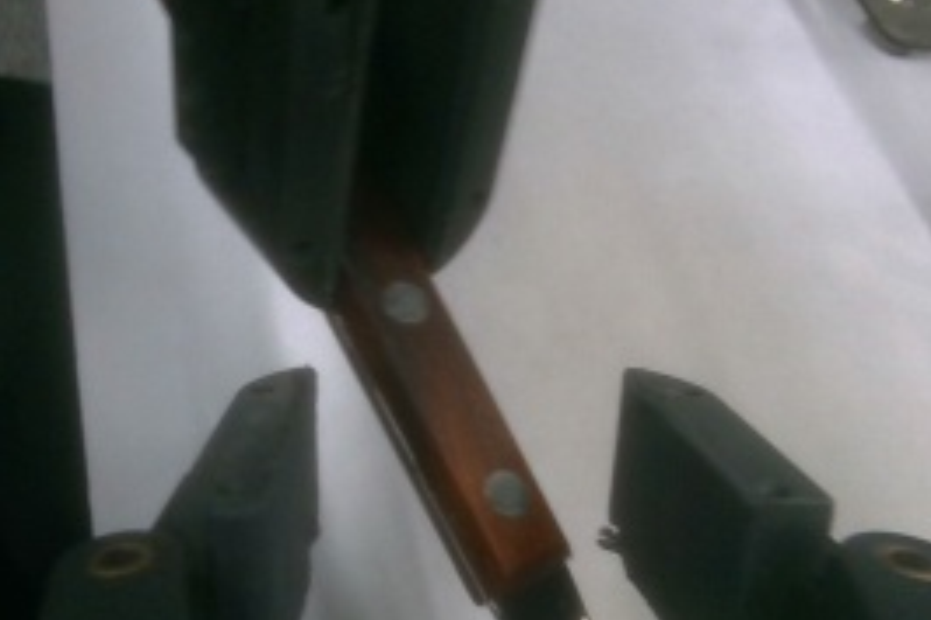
[request] What's the actual width across the brown handle? Report lengths in cm. Roughly is fine.
[reply] about 1 cm
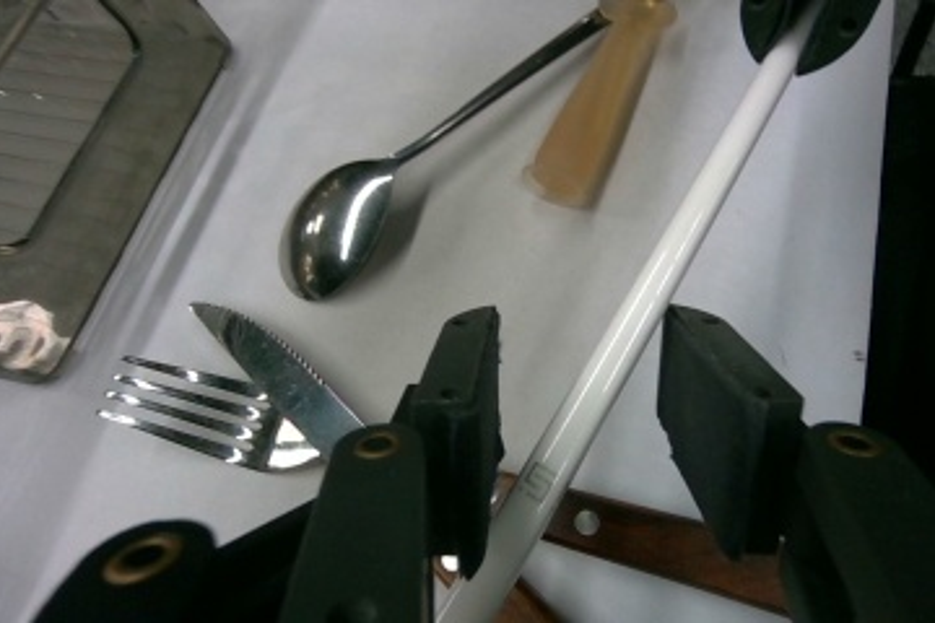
[request] What's the actual width across the fork? Report lengths in cm. Roughly is fine.
[reply] about 2 cm
